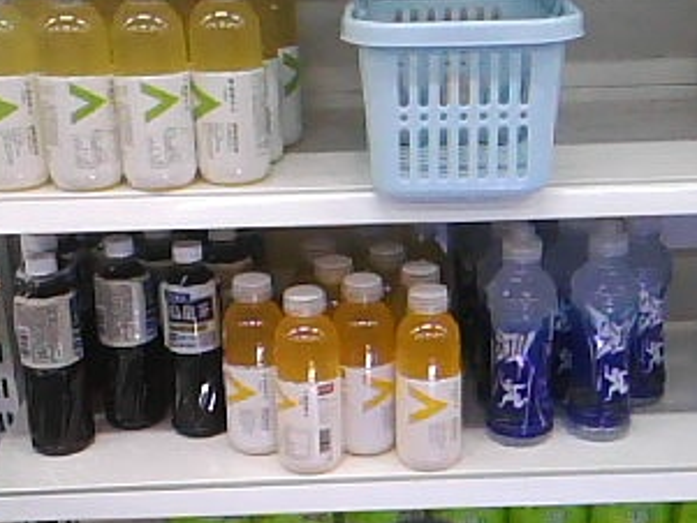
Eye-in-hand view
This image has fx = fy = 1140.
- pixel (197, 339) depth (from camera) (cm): 118.6
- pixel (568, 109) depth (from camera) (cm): 130.6
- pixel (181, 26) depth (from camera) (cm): 101.2
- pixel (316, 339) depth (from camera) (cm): 109.7
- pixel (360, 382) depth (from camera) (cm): 113.6
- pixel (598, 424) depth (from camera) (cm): 118.2
